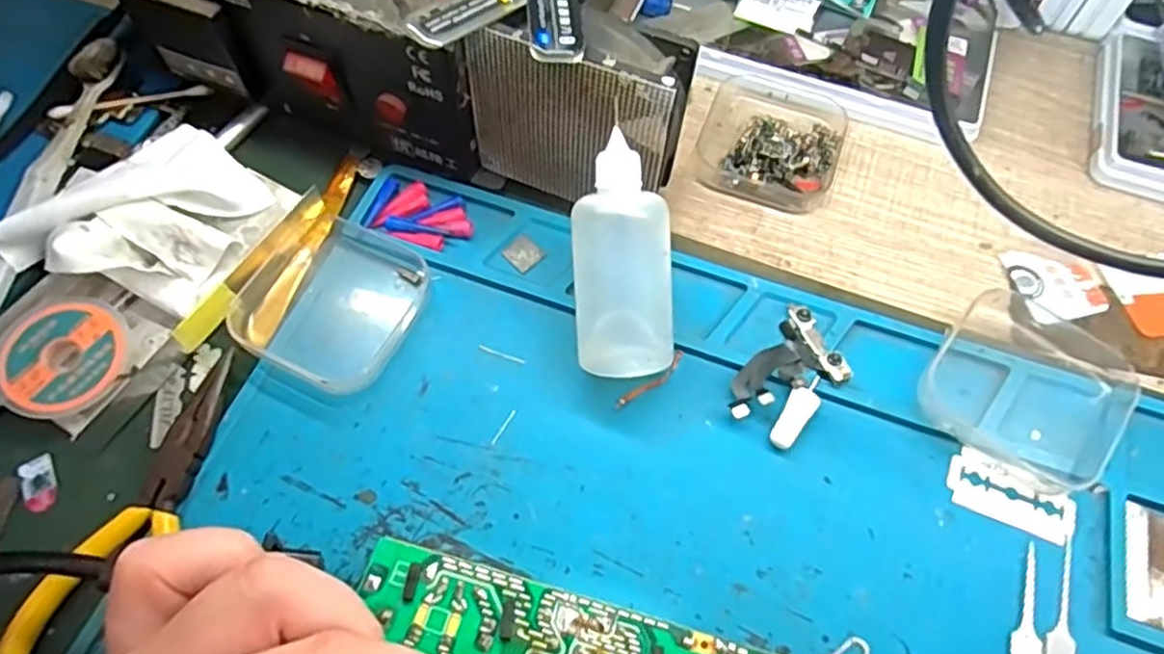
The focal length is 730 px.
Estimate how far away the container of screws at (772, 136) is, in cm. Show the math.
Edges: (702, 125), (837, 166)
True size ≈ 6.5 cm
Size in pixels = √((837 − 702)² + (166 − 125)²) = 141 px
Depth = focal length × true size ÷ size in pixels = 730 × 6.5 ÷ 141 = 33.7 cm
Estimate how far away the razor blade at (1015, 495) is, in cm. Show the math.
Edges: (947, 469), (1074, 527)
True size ≈ 4.9 cm
Size in pixels = √((1074 − 947)² + (527 − 469)²) = 140 px
Depth = focal length × true size ÷ size in pixels = 730 × 4.9 ÷ 140 = 25.6 cm
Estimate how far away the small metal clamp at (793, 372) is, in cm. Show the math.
Edges: (813, 314), (733, 418)
True size ≈ 5.0 cm
Size in pixels = √((813 − 733)² + (418 − 314)²) = 131 px
Depth = focal length × true size ÷ size in pixels = 730 × 5.0 ÷ 131 = 27.9 cm
